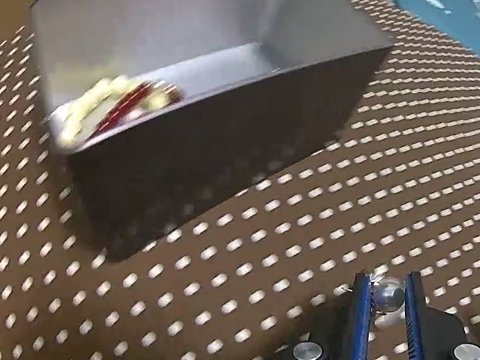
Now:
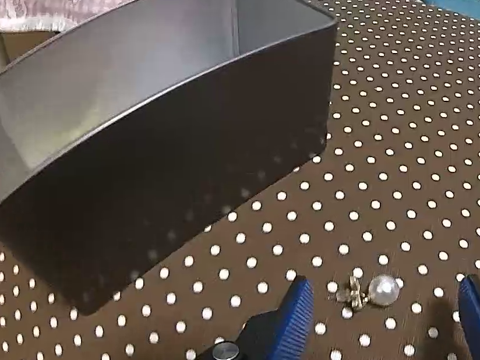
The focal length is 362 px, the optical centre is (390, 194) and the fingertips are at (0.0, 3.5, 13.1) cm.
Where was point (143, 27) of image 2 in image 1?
out of view
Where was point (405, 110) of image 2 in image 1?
[391, 118]
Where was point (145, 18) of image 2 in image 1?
out of view
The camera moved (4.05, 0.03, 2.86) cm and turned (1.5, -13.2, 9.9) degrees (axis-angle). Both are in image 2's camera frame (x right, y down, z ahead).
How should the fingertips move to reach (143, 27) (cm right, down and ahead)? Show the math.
In image 1: out of view, so can't triangulate
Depth ≈ 13.3 cm
Right of the camera ≈ -12.2 cm
Down from the camera ≈ -8.2 cm
Offset = (right, down, depth) − fingertips = (-12.2, -8.2, 13.3) − (0.0, 3.5, 13.1) = (-12.2, -11.7, 0.2) cm
Between the fingers? no
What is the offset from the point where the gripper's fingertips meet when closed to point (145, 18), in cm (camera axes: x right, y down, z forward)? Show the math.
In image 1: out of view, so can't triangulate
Depth ≈ 13.1 cm
Right of the camera ≈ -12.0 cm
Down from the camera ≈ -8.6 cm
Offset = (right, down, depth) − fingertips = (-12.0, -8.6, 13.1) − (0.0, 3.5, 13.1) = (-12.0, -12.1, 0.0) cm
Between the fingers? no
